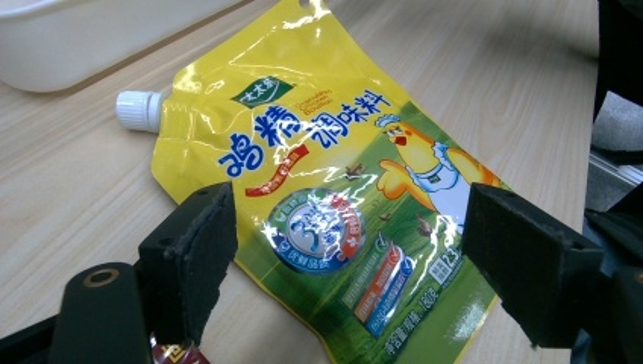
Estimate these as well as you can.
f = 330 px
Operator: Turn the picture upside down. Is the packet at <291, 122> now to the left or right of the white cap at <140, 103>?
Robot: left
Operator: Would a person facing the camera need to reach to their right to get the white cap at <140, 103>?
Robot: yes
